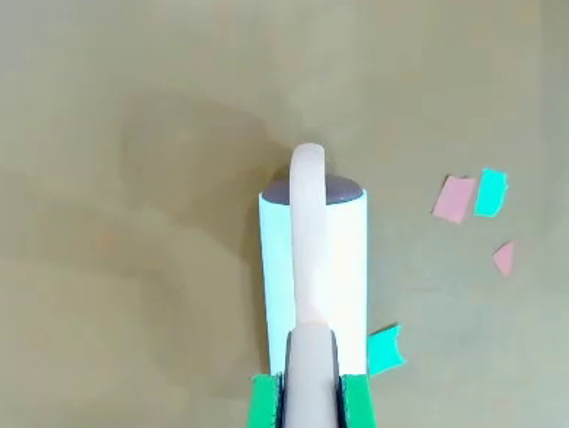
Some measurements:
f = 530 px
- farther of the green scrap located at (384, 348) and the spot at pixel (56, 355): the green scrap located at (384, 348)
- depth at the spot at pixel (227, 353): 24 cm
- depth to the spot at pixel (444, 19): 24 cm
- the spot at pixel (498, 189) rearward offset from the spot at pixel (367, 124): 4 cm
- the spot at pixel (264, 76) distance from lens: 21 cm
